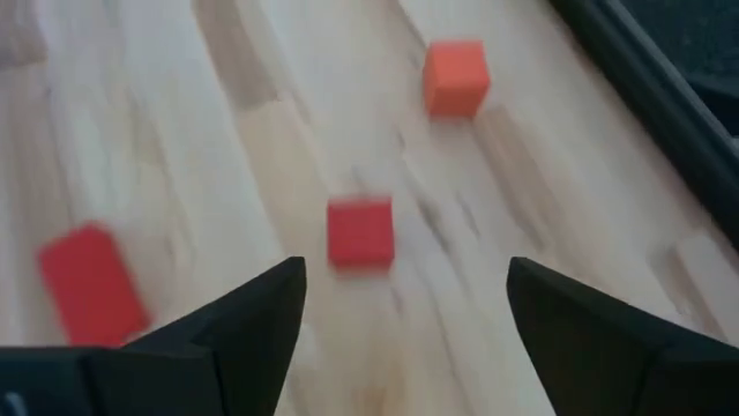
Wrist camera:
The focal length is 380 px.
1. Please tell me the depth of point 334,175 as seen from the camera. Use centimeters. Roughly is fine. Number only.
21
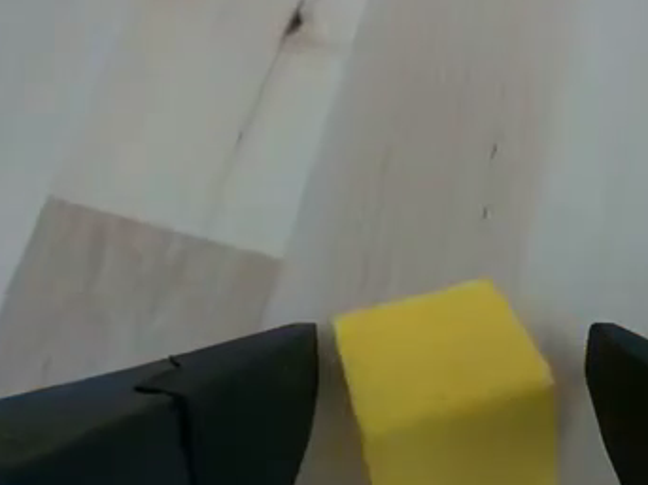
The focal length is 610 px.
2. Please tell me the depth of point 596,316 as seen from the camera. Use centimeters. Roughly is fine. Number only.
11
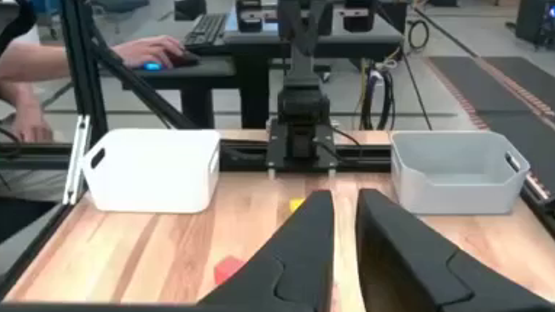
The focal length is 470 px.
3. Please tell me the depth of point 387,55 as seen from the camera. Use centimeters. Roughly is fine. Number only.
118
